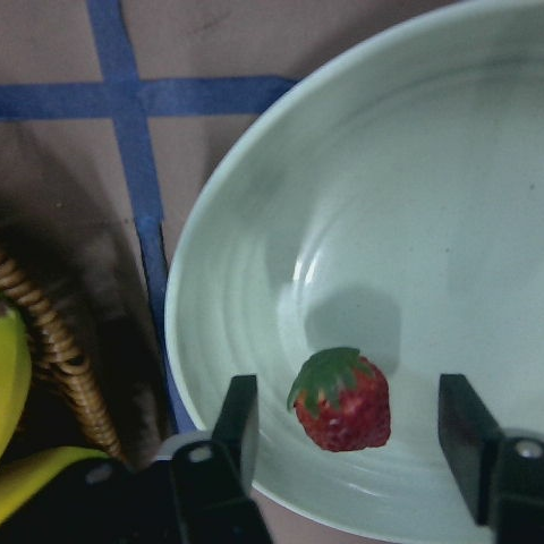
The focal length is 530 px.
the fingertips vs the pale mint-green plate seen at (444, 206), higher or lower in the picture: Lower.
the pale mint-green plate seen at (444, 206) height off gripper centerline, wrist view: Up 5.7 centimeters.
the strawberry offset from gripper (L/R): Left 0.3 centimeters.
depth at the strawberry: 16.9 centimeters.
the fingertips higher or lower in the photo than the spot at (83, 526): Higher.
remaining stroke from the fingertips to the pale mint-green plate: 0.5 centimeters.
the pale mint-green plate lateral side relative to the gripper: Right.
